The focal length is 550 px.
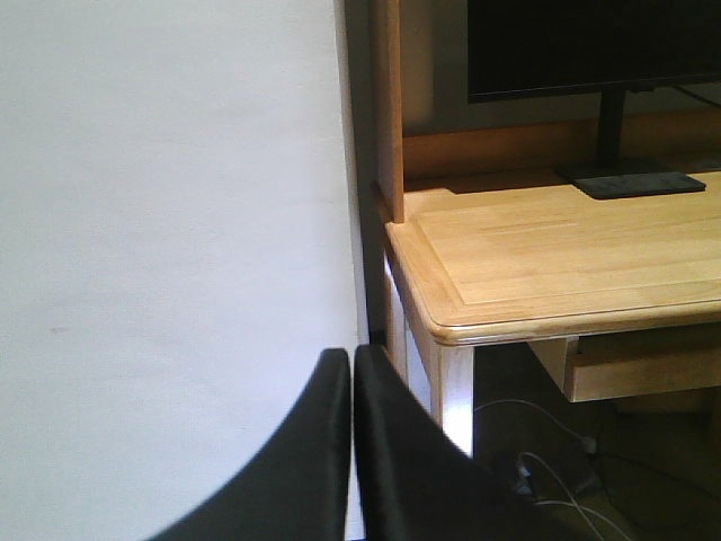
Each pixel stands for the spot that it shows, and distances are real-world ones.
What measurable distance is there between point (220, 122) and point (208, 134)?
2.3 centimetres

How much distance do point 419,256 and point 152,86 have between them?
0.40m

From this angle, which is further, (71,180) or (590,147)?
(590,147)

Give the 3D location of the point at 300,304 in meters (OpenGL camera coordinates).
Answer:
(-0.074, -0.089, -0.844)

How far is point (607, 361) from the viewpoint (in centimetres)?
57.4

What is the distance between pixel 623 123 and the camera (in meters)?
1.01

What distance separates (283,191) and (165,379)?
356 millimetres

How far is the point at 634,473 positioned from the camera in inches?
50.66

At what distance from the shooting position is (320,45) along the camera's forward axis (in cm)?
70.5

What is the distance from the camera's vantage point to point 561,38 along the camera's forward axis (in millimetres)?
821

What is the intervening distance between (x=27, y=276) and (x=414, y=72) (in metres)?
0.70

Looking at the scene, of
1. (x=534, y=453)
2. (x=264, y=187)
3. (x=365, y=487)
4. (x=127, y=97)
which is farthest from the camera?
(x=534, y=453)

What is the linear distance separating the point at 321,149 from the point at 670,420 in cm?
121.8

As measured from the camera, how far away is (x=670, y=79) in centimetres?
87.0

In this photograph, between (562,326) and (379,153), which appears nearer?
(562,326)

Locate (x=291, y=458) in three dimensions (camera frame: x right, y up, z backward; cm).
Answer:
(-0.8, -2.9, -7.7)

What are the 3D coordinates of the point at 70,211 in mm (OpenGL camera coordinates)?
(-376, 47, -759)

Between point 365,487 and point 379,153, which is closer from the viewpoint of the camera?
point 365,487

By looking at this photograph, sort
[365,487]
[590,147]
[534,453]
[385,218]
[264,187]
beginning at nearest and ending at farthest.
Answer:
[365,487]
[264,187]
[385,218]
[590,147]
[534,453]

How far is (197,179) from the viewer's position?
759 mm

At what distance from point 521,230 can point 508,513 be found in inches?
28.35

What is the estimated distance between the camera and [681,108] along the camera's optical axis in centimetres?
106.5

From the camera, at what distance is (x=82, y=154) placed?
73.2 cm
